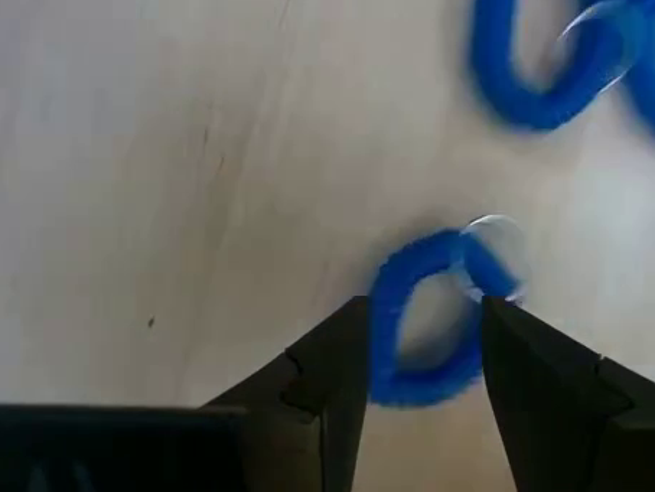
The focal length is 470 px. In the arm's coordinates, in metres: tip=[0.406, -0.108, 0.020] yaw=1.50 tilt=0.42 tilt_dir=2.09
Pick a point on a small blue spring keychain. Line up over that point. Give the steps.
Small blue spring keychain: at (413, 325)
Spot straight below the gripper: (391, 305)
Error right in the picture ≈ 0.010 m
Error up in the picture ≈ -0.009 m
Picture right, in the arm's axes = (cos(yaw), sin(yaw)) = (cos(1.50), sin(1.50)) = (0.071, 0.997)
Picture up, in the arm's axes = (-sin(yaw), cos(yaw)) = (-0.997, 0.071)
Move = error right · picture right + error up · picture up = 0.010 · (0.071, 0.997) + (-0.009) · (-0.997, 0.071) = (0.010, 0.009) m
Target = tip + move = (0.406, -0.108) + (0.010, 0.009) = (0.416, -0.099) m
Distance to move = √(0.010² + 0.009²) = 0.013 m
Lined up before the move (within 0.02 m)? 0.013 < 0.02, so yes
